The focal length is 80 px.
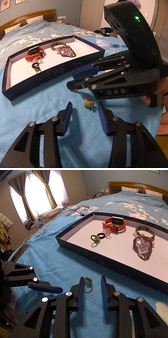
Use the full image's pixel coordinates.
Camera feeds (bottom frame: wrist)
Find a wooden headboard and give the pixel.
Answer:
(142, 184)

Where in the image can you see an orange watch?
[115, 224]

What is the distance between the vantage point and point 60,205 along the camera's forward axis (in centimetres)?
222.2

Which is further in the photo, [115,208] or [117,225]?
[115,208]

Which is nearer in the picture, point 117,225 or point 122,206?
point 117,225

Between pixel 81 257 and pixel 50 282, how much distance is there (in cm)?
8.6

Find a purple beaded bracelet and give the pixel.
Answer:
(142, 249)

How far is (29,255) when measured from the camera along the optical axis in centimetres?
25.0

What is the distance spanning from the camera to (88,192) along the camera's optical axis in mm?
2213

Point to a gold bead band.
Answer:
[88,285]

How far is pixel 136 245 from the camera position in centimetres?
14.9

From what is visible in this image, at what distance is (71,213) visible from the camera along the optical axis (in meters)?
0.797

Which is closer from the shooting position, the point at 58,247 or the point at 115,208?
the point at 58,247

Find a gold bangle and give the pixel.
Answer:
(145, 232)

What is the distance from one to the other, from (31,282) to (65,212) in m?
0.953

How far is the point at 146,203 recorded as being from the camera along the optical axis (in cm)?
72.5

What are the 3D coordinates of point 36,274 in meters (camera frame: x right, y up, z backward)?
(-0.122, -0.050, -0.172)

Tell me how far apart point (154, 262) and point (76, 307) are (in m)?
0.160

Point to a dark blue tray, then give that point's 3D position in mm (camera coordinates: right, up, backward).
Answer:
(104, 264), at (36, -18, -135)

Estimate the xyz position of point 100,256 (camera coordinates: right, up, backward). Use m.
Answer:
(0.027, -0.004, -0.124)

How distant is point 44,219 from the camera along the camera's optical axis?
1794 mm

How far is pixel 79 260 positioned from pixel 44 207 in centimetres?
258.5

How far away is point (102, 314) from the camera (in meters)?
0.087
